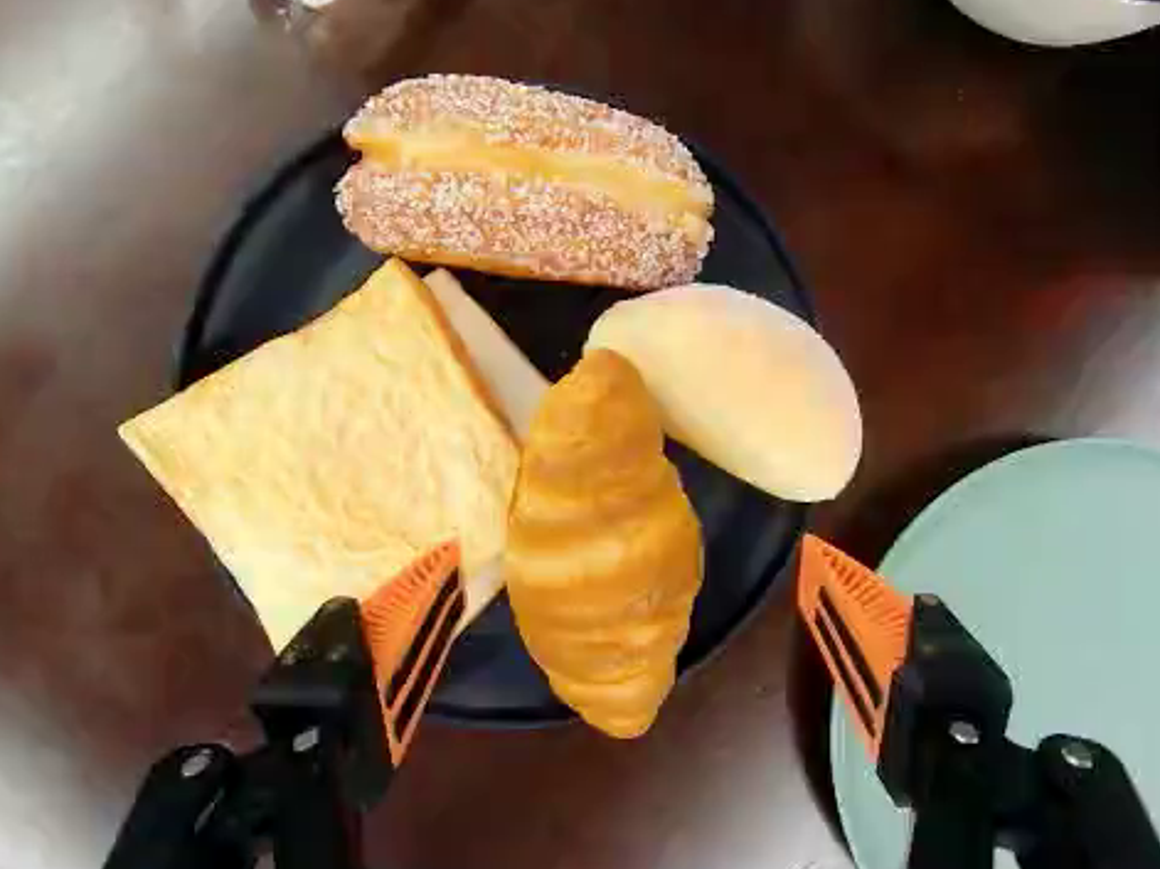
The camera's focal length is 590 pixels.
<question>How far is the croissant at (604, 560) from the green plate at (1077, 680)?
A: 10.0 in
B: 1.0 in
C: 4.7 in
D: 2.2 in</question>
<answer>A</answer>
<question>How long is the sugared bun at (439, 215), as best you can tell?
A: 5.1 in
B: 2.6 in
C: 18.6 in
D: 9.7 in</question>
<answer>A</answer>
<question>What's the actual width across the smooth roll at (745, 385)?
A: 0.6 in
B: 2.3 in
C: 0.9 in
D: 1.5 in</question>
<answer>B</answer>
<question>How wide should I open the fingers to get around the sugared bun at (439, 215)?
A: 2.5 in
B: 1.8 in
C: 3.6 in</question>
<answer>A</answer>
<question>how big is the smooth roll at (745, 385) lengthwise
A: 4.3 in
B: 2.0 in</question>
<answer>A</answer>
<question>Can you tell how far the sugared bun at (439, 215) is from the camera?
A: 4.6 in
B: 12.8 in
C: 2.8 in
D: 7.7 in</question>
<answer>D</answer>
